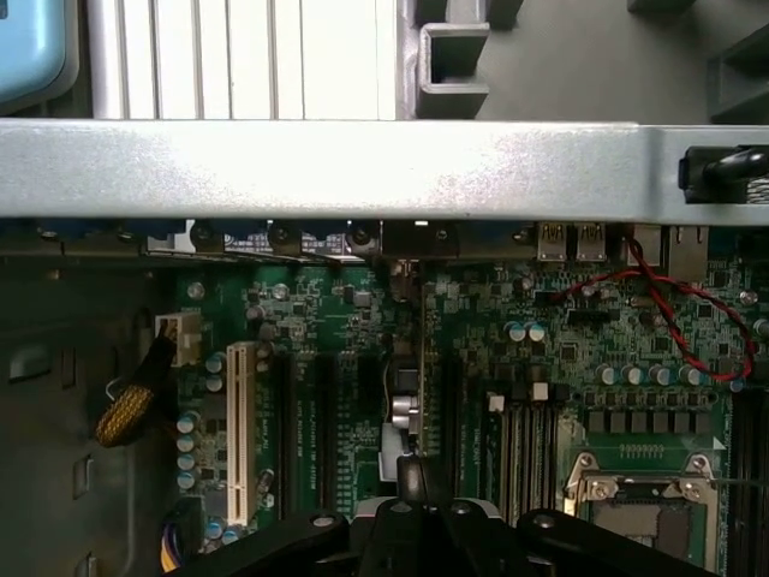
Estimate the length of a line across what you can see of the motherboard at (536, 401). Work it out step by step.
Physical span ≈ 27.4 cm
Opposite edges: (178, 385), (732, 411)
Span in the image = √((732 − 178)² + (411 − 385)²) = 555 px
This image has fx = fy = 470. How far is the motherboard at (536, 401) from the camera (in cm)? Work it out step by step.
Depth = focal length × physical span ÷ span in the image = 470 × 27.4 ÷ 555 = 23.2 cm
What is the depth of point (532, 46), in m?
0.24
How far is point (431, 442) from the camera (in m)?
0.23
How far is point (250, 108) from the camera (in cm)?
24.3
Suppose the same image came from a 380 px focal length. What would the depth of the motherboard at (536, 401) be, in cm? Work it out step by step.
Depth = focal length × physical span ÷ span in the image = 380 × 27.4 ÷ 555 = 18.8 cm
